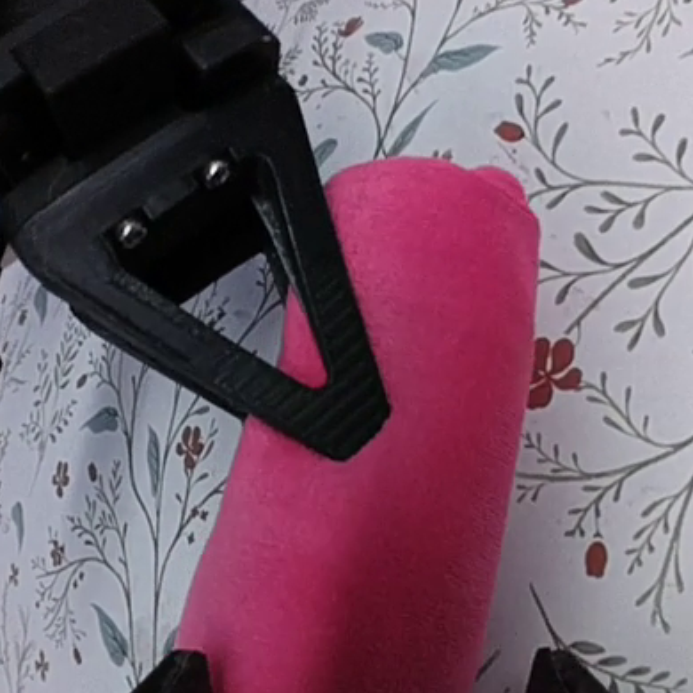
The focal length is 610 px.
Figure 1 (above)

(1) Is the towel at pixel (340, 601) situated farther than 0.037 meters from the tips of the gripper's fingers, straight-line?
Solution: no
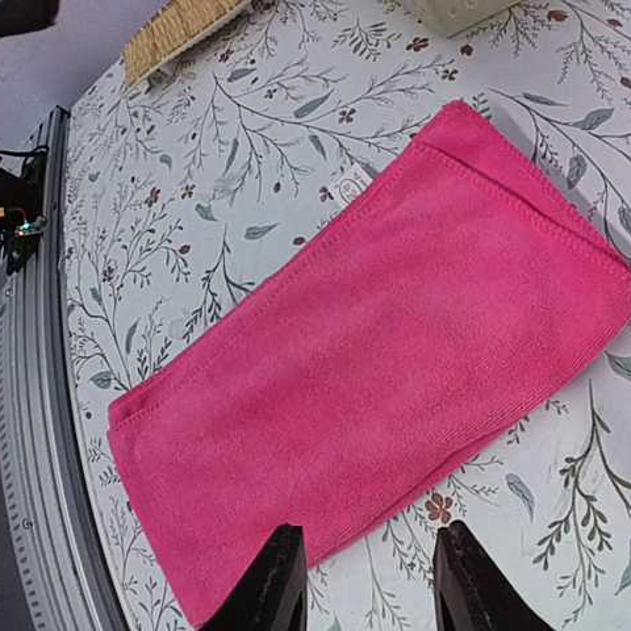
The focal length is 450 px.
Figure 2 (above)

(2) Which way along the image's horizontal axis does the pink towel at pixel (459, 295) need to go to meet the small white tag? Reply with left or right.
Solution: left
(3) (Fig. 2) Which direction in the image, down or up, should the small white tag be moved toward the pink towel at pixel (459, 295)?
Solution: down
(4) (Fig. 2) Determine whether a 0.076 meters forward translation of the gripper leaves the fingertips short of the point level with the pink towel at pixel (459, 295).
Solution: yes
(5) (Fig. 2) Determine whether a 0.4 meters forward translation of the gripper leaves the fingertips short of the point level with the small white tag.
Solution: no
